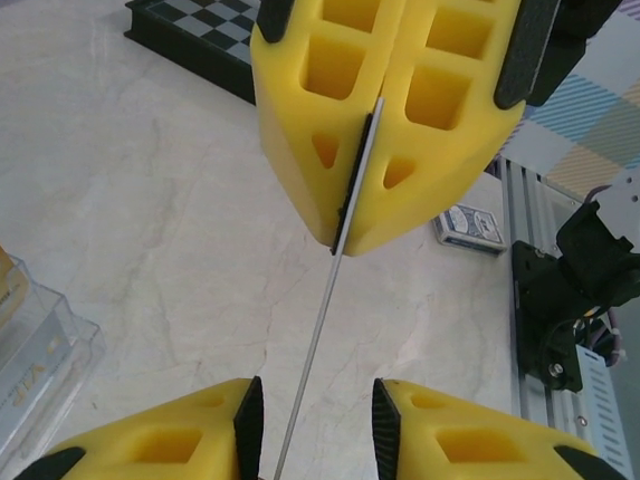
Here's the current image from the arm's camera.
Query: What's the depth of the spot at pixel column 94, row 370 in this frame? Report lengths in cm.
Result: 30.7 centimeters.
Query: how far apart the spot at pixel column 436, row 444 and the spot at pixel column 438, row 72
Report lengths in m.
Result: 0.061 meters.
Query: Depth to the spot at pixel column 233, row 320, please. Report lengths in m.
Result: 0.372 meters.
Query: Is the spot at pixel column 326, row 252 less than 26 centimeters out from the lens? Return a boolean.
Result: False
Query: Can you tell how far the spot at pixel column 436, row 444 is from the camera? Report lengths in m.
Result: 0.064 meters.
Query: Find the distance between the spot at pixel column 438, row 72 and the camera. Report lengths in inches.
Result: 3.0 inches.
